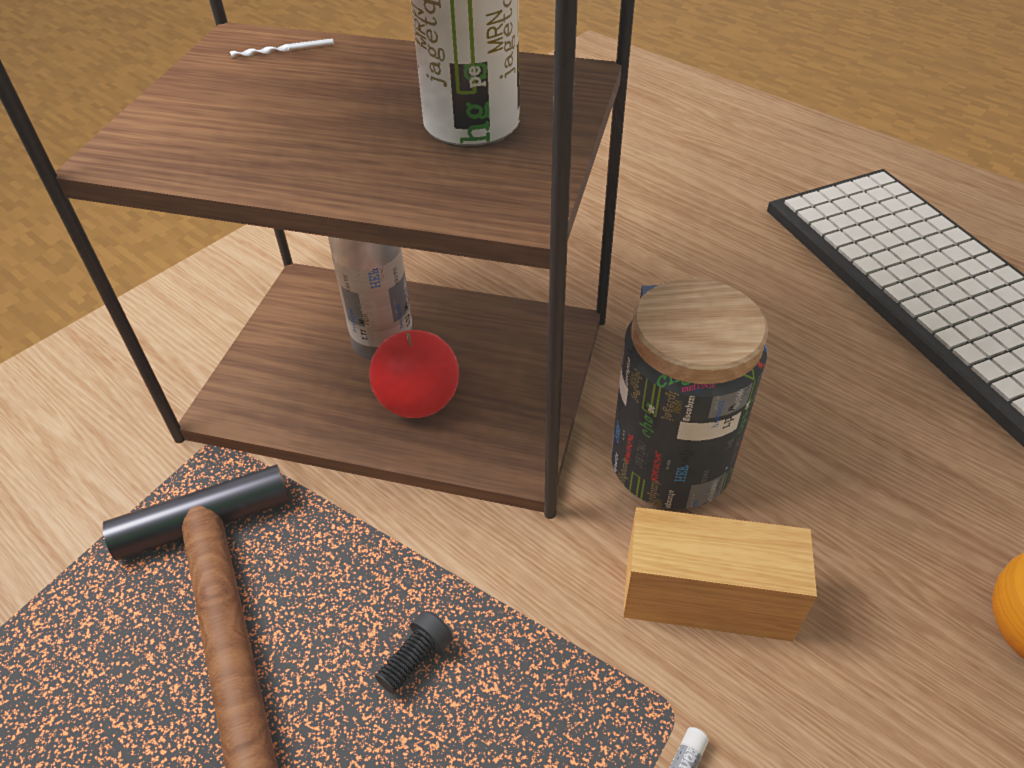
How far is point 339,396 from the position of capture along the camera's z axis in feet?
1.966

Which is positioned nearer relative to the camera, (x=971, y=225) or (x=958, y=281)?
(x=958, y=281)

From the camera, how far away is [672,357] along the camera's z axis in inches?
17.64

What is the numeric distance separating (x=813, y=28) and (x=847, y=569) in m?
2.908

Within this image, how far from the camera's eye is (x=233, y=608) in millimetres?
476

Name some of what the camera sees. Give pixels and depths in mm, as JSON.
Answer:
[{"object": "jar", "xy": [686, 391], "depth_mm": 456}, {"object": "bolt", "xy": [415, 650], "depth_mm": 460}]

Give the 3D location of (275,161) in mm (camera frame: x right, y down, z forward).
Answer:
(-125, -118, 436)

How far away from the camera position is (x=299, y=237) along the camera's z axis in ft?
2.454

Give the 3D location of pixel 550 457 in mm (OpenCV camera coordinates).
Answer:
(23, 44, 491)

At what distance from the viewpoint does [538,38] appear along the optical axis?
2.904 metres

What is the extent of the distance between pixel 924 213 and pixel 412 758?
619mm

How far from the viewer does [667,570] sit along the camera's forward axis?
451 mm

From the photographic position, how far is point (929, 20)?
2950 millimetres

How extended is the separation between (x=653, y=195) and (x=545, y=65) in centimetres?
30.2

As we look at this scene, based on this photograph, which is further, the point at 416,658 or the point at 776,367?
the point at 776,367

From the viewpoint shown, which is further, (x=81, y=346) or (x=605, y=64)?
(x=81, y=346)

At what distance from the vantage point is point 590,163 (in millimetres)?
439

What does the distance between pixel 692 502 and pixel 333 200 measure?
292 millimetres
